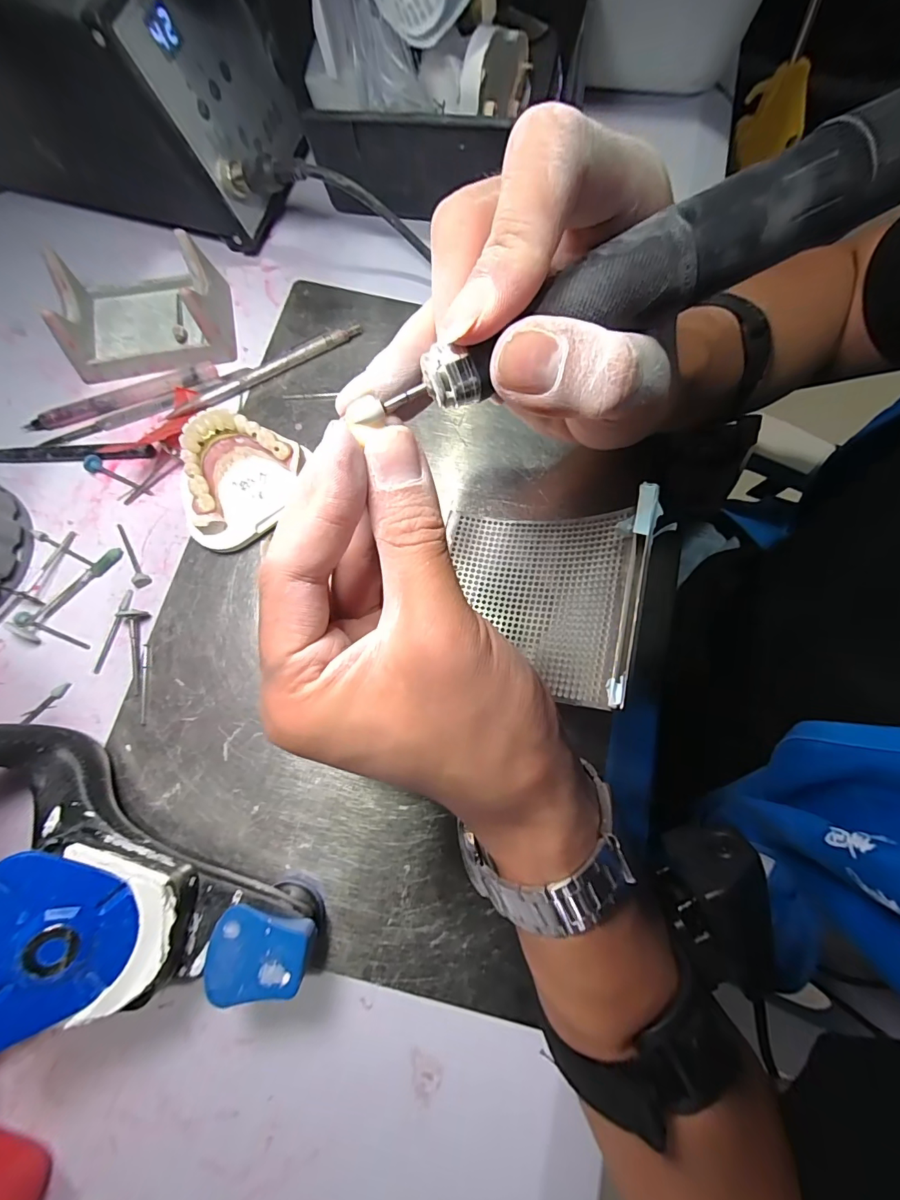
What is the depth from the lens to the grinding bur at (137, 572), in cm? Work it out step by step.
Opposite edges: (116, 526), (149, 585)
Physical size across the view ≈ 4.0 cm
Apparent size = sqrt((149 - 116)^2 + (585 - 526)^2) = 68 px
Focal length ≈ 440 px
Depth = focal length * physical size / apparent size = 440 * 4.0 / 68 = 25.9 cm
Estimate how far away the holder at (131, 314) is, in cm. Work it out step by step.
Opposite edges: (42, 317), (231, 292)
Physical size across the view ≈ 12.2 cm
Apparent size = sqrt((231 - 42)^2 + (317 - 292)^2) = 191 px
Depth = focal length * physical size / apparent size = 440 * 12.2 / 191 = 28.1 cm
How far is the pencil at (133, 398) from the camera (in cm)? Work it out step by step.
Opposite edges: (24, 428), (216, 368)
Physical size across the view ≈ 12.9 cm
Apparent size = sqrt((216 - 24)^2 + (428 - 368)^2) = 201 px
Depth = focal length * physical size / apparent size = 440 * 12.9 / 201 = 28.2 cm
